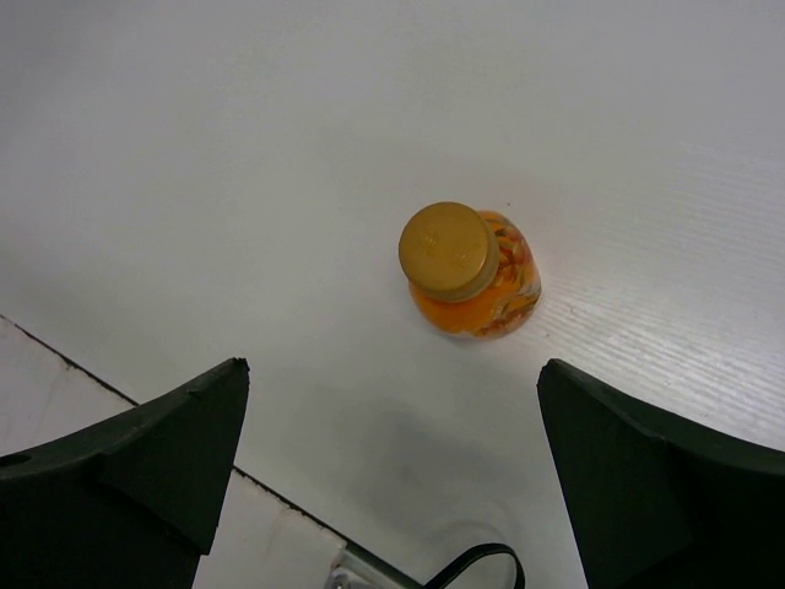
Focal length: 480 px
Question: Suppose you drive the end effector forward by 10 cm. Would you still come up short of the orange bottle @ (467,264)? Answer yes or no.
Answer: no

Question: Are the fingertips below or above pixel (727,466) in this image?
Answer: above

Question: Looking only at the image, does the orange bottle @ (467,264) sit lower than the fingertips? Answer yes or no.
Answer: no

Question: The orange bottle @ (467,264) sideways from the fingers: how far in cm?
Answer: 2.9 right

